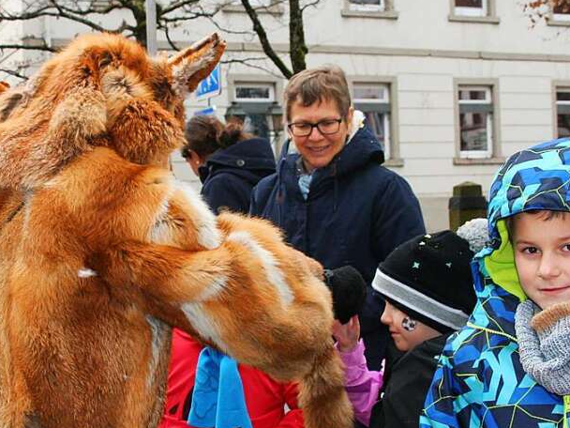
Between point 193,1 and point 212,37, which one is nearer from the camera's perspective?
point 212,37

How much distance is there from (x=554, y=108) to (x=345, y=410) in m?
19.4

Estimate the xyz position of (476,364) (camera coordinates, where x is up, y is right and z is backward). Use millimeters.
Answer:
(-317, 404, -1866)

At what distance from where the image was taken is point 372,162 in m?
3.15

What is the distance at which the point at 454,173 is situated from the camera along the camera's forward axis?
1970 cm

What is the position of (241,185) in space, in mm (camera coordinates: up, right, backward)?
(126, -193, -3944)

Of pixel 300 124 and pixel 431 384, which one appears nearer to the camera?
pixel 431 384

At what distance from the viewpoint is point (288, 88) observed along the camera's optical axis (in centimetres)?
317

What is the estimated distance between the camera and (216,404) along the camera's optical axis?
8.77 feet

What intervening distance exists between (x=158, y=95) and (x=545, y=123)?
19538mm

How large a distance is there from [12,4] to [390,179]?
15.6 m

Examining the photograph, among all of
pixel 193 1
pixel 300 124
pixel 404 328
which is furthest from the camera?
pixel 193 1

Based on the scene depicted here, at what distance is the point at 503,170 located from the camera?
1.98 m

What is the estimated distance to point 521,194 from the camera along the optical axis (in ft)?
6.07

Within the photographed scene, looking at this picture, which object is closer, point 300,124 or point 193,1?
point 300,124

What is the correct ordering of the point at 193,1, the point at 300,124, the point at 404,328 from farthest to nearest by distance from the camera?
the point at 193,1
the point at 300,124
the point at 404,328

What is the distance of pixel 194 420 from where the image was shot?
8.75 feet

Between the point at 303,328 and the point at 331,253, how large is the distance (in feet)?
3.58

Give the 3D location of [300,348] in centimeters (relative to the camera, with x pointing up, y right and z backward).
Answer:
(-31, 4, -206)

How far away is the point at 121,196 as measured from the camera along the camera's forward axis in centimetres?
198

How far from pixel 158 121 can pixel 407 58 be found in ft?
58.4

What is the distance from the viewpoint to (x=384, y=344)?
3.09 metres

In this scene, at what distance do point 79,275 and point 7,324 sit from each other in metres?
0.20
